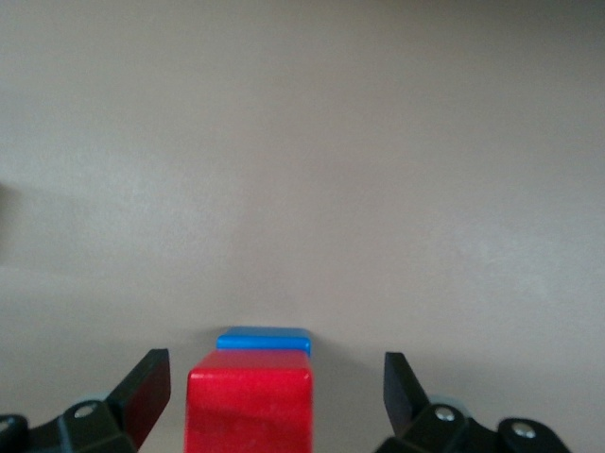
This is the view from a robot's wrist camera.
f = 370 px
distance from fingertips to the blue block at (265, 340):
1.3 inches
the red block at (251, 406) horizontal offset from tool tip:
0.4 inches to the left
